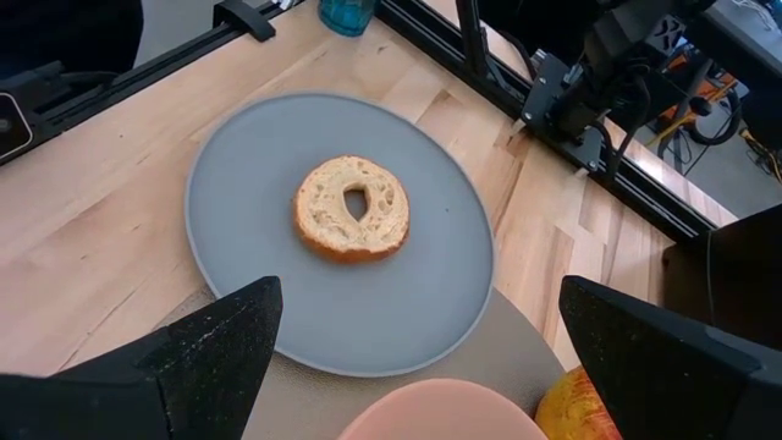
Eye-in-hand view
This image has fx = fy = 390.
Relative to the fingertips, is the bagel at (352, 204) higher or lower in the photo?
Higher
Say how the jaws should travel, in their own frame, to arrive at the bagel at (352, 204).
4.3 cm left / 5.1 cm down / 23.4 cm forward
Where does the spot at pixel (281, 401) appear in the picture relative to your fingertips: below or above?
Below
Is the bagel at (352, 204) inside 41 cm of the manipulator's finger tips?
Yes
